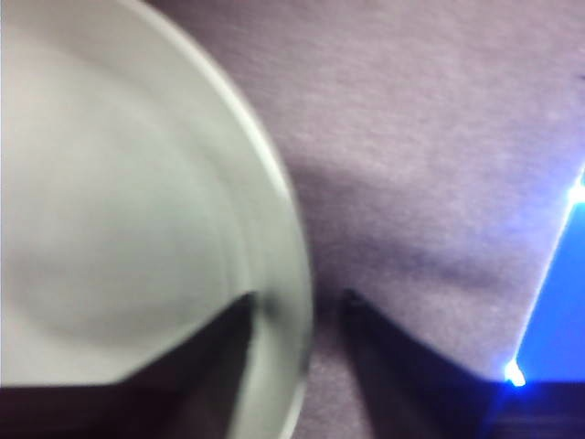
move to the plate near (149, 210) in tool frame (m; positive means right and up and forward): (-0.05, 0.03, 0.01)
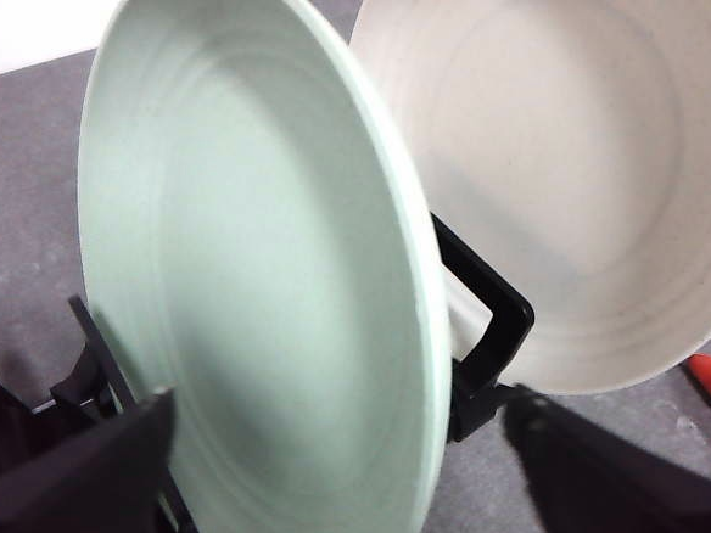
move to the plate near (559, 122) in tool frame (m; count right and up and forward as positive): (0.09, 0.06, 0.12)
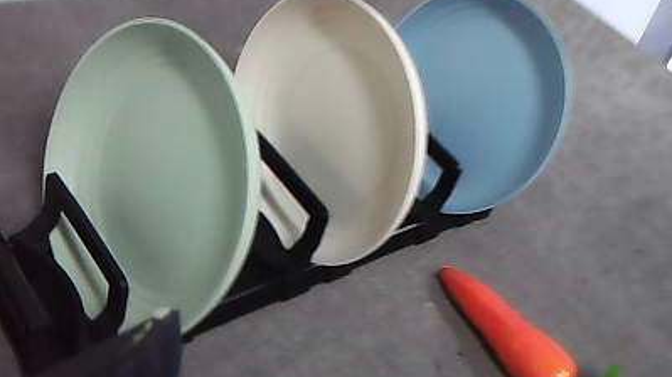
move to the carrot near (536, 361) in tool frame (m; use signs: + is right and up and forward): (0.07, -0.25, 0.36)
